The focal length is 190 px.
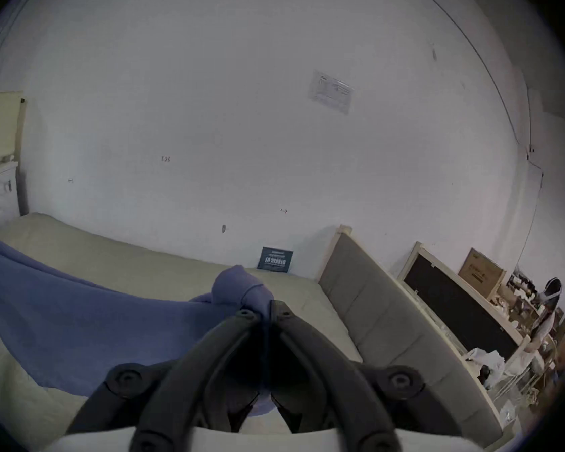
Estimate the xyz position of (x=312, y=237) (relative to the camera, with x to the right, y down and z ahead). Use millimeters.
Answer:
(162, 65, 1038)

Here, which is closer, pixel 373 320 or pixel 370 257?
pixel 373 320

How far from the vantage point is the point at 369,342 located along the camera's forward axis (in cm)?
57.0

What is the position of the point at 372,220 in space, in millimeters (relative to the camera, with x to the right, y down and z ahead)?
(555, -31, 1094)

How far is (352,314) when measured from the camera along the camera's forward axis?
70.7 centimetres

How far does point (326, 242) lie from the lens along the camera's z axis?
1.074 m

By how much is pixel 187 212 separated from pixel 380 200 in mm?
1068

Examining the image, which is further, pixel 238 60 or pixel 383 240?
pixel 383 240

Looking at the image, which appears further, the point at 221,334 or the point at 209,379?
the point at 221,334

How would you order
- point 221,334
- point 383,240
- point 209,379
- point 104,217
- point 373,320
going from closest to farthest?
point 209,379, point 221,334, point 373,320, point 104,217, point 383,240

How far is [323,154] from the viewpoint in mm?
868

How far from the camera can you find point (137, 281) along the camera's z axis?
1.955 feet

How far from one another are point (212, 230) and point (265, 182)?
1.139 ft

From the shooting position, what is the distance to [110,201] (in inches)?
27.52

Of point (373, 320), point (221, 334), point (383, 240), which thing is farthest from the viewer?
point (383, 240)

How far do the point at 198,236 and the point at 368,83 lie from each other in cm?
119.5

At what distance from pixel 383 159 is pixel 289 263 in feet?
2.632

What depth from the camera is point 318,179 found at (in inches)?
35.97

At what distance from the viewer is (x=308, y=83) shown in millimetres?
715

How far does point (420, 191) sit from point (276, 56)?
1.216 metres

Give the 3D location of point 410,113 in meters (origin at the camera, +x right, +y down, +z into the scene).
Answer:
(0.804, -0.678, 0.868)

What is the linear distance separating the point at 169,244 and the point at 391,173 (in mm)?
1307

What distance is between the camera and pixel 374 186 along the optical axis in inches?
39.45
